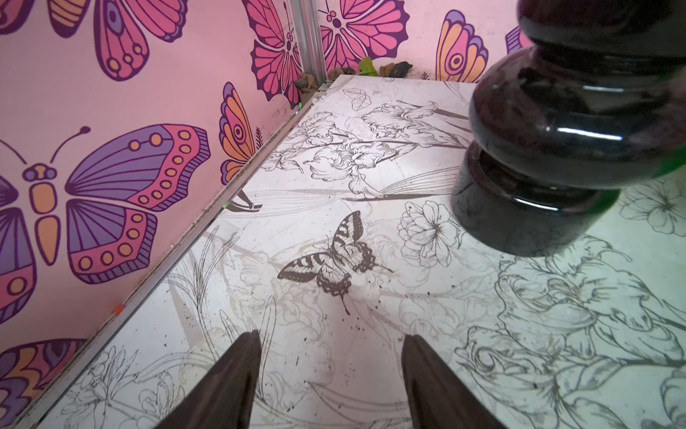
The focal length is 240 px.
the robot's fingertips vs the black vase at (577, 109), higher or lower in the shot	Lower
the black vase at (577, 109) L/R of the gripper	Right
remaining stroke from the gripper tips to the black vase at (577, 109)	5.3 centimetres
